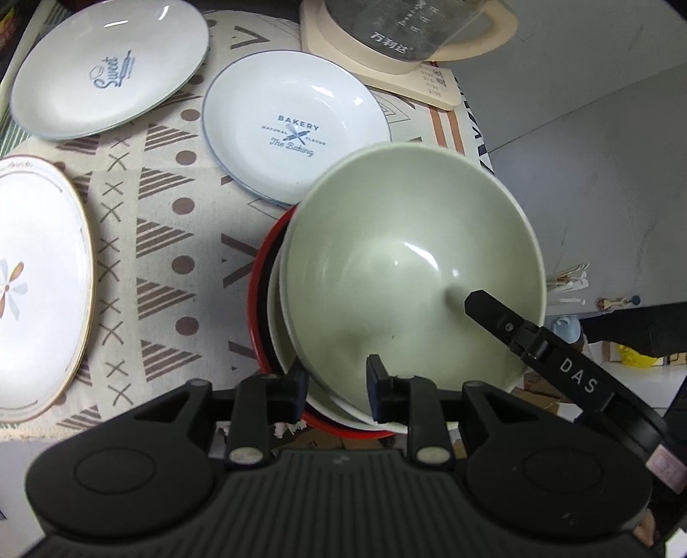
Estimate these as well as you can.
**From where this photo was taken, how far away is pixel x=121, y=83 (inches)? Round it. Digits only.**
8

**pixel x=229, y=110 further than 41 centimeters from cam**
no

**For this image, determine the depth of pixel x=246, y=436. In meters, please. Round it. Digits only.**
0.07

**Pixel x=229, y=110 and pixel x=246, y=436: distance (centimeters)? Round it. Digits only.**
26

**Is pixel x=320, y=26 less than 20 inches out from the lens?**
yes

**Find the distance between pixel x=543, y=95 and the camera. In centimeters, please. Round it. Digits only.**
58

